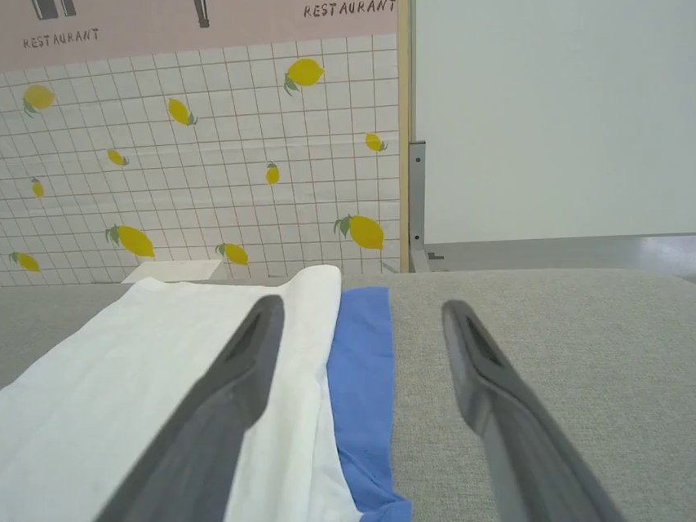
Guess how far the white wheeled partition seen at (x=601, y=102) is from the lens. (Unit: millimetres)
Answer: The white wheeled partition seen at (x=601, y=102) sits about 959 millimetres away.
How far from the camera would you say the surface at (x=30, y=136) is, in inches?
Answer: It's roughly 36.2 inches from the lens.
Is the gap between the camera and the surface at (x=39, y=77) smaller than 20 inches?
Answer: nope
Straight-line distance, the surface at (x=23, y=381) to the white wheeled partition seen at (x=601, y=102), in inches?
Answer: About 46.7 inches.
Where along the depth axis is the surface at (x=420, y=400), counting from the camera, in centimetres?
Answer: Roughly 28.8 centimetres from the viewpoint.
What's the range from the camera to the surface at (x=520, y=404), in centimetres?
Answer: It's about 7.4 centimetres away.
